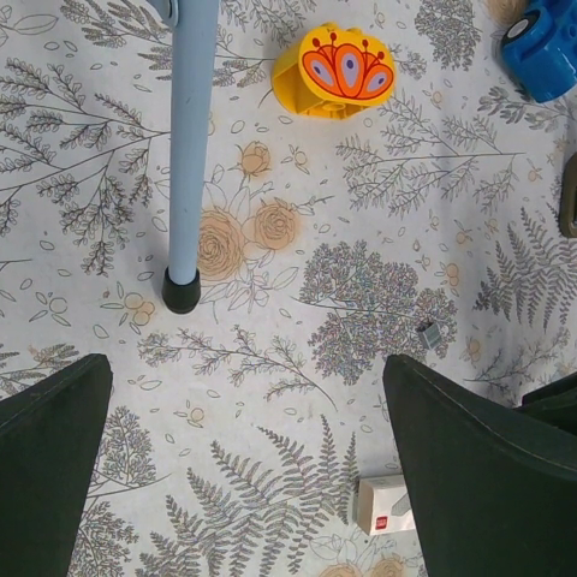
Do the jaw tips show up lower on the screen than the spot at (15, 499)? no
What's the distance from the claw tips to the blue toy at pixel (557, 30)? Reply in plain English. roughly 13.5 in
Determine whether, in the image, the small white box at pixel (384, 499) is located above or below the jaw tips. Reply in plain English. In the image, the small white box at pixel (384, 499) is below the jaw tips.
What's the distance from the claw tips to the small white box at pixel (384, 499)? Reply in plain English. roughly 8.8 in
